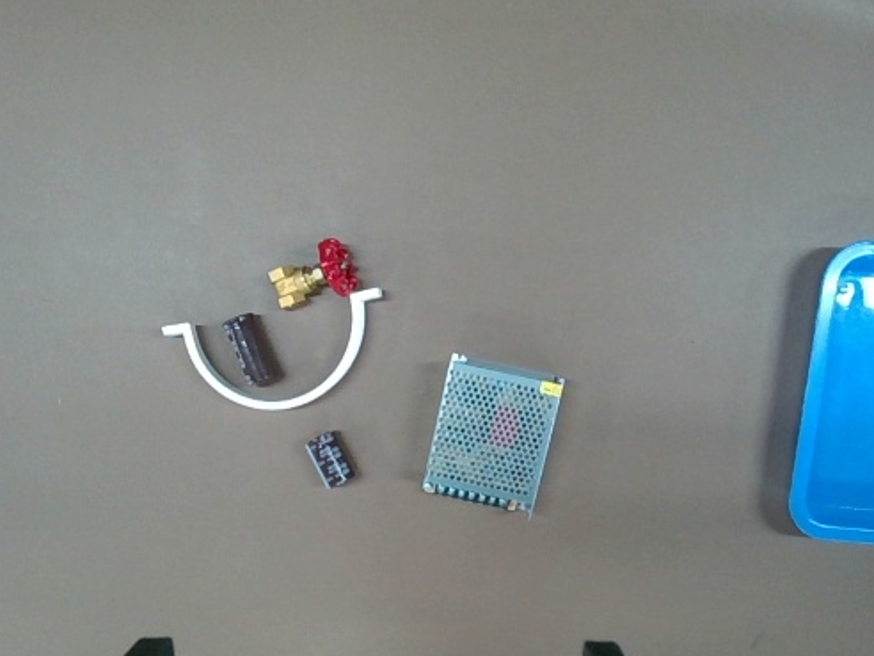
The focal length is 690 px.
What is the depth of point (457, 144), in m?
0.61
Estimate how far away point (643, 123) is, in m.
0.60
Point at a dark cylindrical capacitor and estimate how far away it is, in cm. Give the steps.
Pixel: (244, 329)
Edge pixels: (238, 317), (266, 382)
Span in the image = √((266 - 238)² + (382 - 317)²) = 71 px
Real span ≈ 6.2 cm
Distance = focal length × real span / span in the image = 690 × 6.2 / 71 = 60.3 cm
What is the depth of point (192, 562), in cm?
66.5
